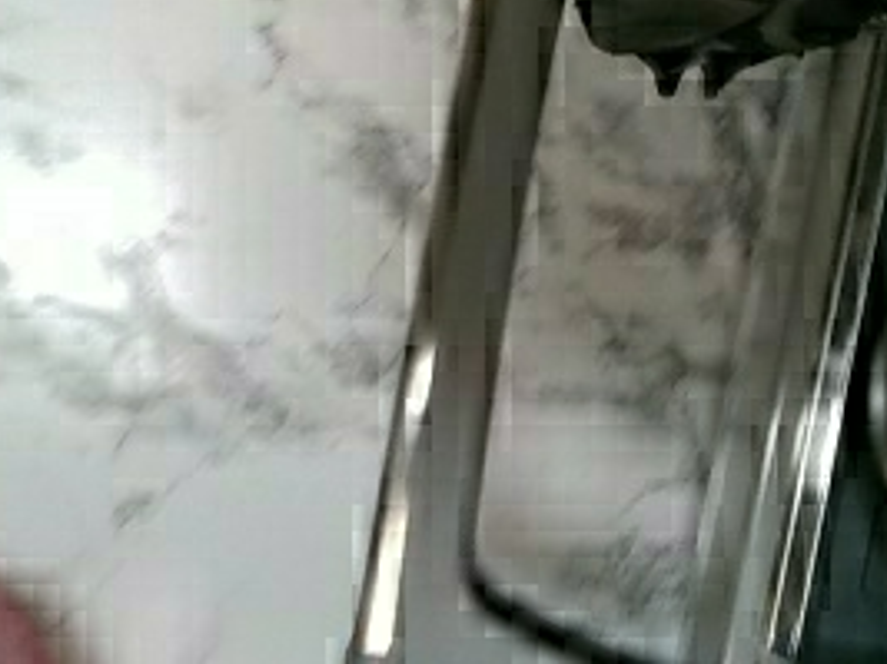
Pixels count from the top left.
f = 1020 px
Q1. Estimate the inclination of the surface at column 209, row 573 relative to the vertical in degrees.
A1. 90

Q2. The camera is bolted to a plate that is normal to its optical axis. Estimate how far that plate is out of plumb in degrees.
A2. 79

